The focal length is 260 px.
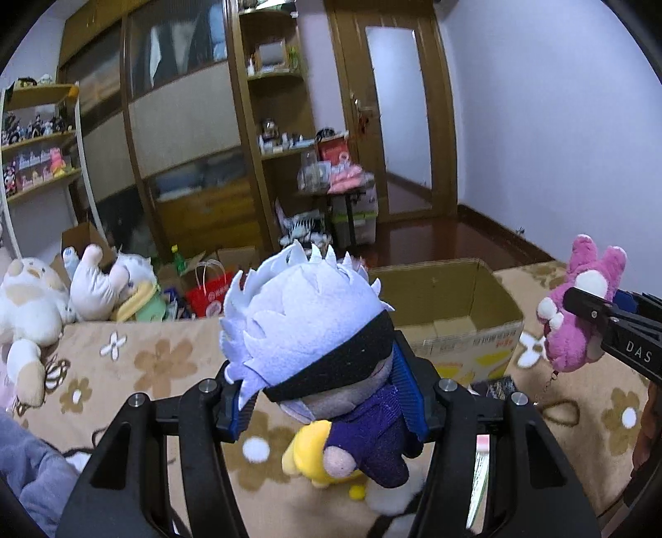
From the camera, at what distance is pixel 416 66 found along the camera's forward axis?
144.9cm

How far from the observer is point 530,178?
1.13 metres

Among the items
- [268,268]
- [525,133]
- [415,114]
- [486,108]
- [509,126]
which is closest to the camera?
[268,268]

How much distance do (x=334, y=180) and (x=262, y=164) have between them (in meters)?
0.38

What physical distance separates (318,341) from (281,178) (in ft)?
4.91

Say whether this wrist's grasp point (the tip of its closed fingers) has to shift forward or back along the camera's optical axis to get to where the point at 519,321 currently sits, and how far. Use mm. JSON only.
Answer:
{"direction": "forward", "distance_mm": 84}

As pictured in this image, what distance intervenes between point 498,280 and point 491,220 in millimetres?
1747

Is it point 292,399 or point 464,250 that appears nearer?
point 292,399

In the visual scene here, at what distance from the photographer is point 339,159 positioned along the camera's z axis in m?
1.60

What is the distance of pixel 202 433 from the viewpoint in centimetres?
5.2

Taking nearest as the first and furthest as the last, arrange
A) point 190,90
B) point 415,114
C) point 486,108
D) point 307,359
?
point 307,359, point 190,90, point 486,108, point 415,114

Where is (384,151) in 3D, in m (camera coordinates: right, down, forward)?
(0.446, -0.930, 1.810)

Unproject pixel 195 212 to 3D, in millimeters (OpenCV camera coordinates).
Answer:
(-777, -342, 1332)

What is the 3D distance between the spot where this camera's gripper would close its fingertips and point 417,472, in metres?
0.21

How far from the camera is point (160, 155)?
1065mm

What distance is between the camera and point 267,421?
0.933 ft

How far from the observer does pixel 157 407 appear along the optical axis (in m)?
0.06

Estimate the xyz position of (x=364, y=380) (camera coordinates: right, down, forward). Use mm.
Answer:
(13, 39, 85)

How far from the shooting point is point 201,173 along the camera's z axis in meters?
1.25

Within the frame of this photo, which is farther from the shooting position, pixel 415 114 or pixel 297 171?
pixel 415 114

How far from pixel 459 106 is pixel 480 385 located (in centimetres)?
220.1

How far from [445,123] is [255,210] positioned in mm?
1648

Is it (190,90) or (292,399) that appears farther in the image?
(190,90)

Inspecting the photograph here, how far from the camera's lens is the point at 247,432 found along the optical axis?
0.27 m

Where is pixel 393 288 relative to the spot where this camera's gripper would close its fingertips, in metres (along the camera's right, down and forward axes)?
(0.096, -0.008, 0.233)

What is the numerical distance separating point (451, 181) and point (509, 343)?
207.7 cm

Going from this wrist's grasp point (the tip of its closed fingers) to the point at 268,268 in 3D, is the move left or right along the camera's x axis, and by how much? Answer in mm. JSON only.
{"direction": "left", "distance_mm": 23}
